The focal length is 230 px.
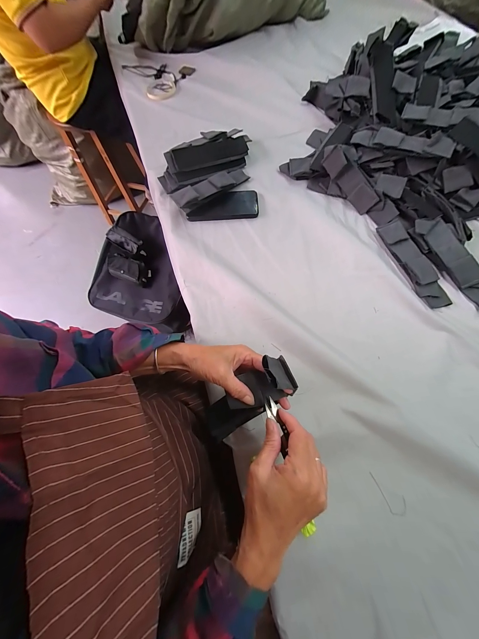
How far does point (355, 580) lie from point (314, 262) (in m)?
0.469

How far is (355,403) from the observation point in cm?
36.5

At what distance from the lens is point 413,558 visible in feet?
0.981

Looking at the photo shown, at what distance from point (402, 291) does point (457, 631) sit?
17.67 inches

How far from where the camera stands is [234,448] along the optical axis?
355 millimetres

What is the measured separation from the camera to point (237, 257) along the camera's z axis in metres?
0.491

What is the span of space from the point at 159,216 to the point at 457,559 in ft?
2.460

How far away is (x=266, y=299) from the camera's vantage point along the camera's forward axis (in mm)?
449

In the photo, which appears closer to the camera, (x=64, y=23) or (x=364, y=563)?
(x=364, y=563)

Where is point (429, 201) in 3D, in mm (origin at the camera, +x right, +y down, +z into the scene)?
(392, -245, 481)

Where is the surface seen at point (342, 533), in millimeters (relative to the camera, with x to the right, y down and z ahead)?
(136, 280, 313)

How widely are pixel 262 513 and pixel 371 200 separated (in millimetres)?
575

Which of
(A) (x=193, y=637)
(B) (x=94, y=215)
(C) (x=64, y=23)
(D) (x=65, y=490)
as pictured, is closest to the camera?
(D) (x=65, y=490)

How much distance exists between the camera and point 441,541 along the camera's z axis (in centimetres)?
31.1

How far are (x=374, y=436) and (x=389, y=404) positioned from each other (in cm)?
5.3

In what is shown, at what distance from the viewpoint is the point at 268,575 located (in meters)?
0.228

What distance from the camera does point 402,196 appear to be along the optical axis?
0.483m

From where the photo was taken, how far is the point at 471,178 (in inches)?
19.38

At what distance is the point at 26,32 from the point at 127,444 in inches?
46.20

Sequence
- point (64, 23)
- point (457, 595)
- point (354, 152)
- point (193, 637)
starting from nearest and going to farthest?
point (193, 637) < point (457, 595) < point (354, 152) < point (64, 23)

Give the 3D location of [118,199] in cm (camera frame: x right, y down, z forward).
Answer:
(-77.2, -77.2, 149.0)

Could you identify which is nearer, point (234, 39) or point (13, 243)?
point (234, 39)

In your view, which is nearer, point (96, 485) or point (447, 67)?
point (96, 485)
